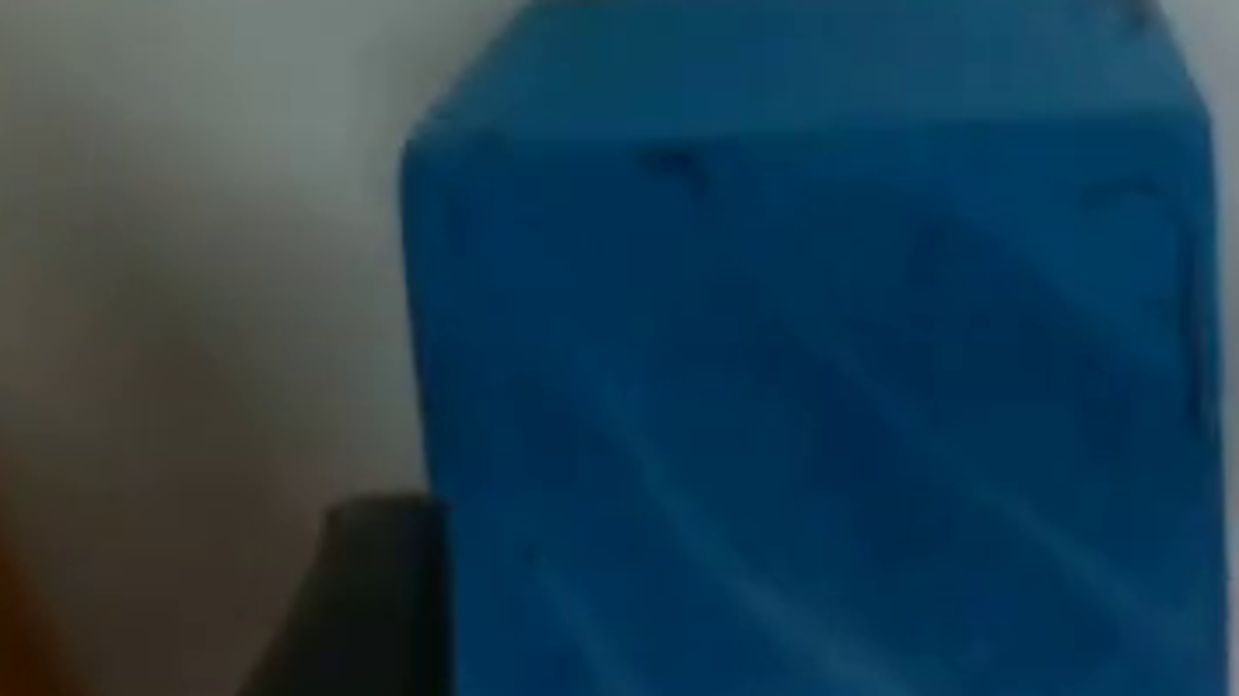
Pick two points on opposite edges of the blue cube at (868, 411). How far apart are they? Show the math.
Actual span: about 4.6 cm
Edges: (426, 424), (1221, 401)
Span in the image = sqrt((1221 - 426)^2 + (424 - 401)^2) = 795 px
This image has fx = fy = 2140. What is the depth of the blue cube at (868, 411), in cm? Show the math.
Distance = focal length * actual span / span in the image = 2140 * 4.6 / 795 = 12.4 cm
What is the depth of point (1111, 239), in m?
0.121
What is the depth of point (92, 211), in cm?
19.0
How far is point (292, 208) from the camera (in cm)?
18.5
